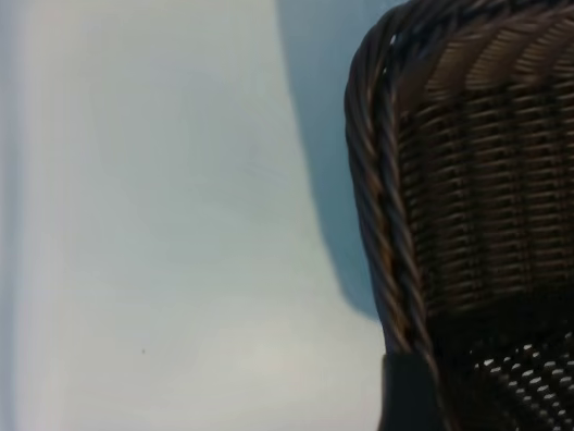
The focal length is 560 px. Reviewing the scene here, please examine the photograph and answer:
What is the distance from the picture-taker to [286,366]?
0.701 feet

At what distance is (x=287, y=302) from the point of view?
206 mm

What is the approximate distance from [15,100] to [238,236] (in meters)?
0.083

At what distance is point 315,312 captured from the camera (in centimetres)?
20.9

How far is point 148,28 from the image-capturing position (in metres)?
0.176

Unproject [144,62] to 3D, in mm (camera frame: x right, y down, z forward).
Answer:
(-45, -49, 179)

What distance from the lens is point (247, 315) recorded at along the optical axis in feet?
0.677

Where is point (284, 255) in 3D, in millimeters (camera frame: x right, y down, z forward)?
(-1, 14, 201)

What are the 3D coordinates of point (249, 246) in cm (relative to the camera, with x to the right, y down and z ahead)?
(-1.3, 1.1, 19.9)

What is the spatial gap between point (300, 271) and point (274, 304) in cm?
1.5

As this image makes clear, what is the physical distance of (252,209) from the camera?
196 mm

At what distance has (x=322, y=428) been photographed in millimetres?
224

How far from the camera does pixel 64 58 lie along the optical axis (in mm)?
175

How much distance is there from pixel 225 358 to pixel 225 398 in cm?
1.7

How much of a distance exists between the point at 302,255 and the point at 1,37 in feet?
0.390

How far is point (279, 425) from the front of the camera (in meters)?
0.221
